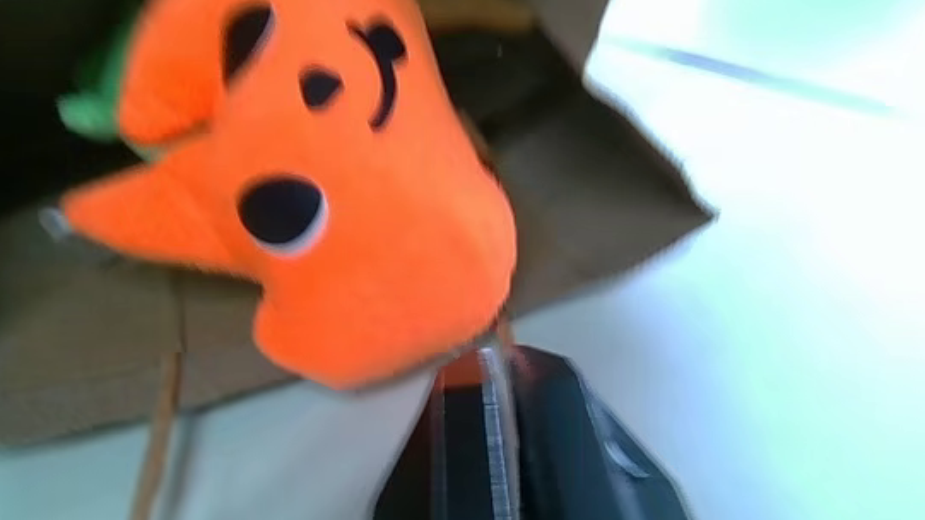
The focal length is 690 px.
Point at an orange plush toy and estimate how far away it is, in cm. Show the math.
Position in the image: (320, 175)
Edges: (137, 28), (510, 276)
Span in the image = sqrt((510 - 137)^2 + (276 - 28)^2) = 448 px
True span ≈ 10.3 cm
Depth = focal length * true span / span in the image = 690 * 10.3 / 448 = 15.9 cm
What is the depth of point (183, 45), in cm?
15.2
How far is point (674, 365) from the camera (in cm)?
17.6
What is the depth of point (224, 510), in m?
0.160
